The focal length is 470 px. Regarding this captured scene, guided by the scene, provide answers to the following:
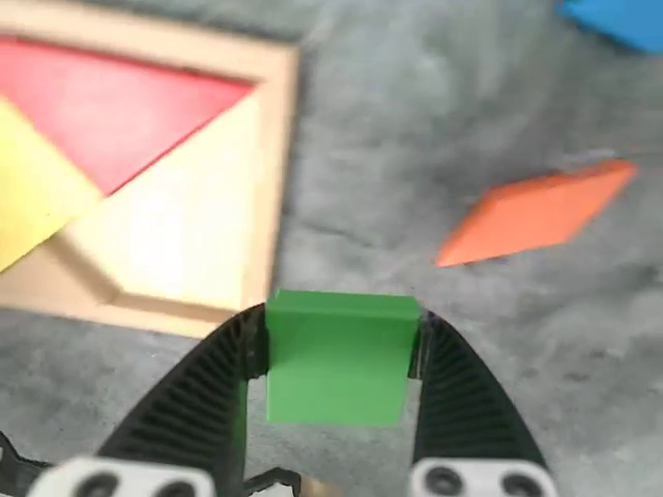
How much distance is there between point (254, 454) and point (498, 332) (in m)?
0.144

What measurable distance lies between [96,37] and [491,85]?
0.411 feet

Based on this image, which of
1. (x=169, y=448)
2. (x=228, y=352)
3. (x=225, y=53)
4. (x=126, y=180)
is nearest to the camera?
(x=169, y=448)

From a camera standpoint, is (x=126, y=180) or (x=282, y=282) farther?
(x=282, y=282)

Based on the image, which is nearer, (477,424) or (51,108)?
(477,424)

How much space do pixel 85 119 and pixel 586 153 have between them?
6.78 inches

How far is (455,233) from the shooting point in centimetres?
18.2

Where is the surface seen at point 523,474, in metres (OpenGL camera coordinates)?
(0.029, -0.036, -0.074)

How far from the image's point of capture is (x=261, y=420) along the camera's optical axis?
0.781 feet

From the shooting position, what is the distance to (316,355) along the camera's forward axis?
0.382 feet

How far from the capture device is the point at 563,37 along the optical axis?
149 millimetres

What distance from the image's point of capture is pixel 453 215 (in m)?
0.180

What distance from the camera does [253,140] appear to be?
0.164 metres

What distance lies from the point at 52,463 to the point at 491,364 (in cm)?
23.7

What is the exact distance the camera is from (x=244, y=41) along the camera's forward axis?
142 mm

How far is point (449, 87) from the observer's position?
0.513 ft

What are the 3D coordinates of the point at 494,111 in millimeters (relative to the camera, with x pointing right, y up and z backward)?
(52, 47, -160)

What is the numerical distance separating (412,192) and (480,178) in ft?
0.082

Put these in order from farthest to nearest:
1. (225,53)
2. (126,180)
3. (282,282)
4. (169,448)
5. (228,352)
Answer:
1. (282,282)
2. (126,180)
3. (225,53)
4. (228,352)
5. (169,448)

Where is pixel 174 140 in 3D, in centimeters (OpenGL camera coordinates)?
(-5.6, 3.6, -15.7)

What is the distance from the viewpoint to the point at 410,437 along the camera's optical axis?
0.239m

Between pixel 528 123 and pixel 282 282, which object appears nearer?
pixel 528 123
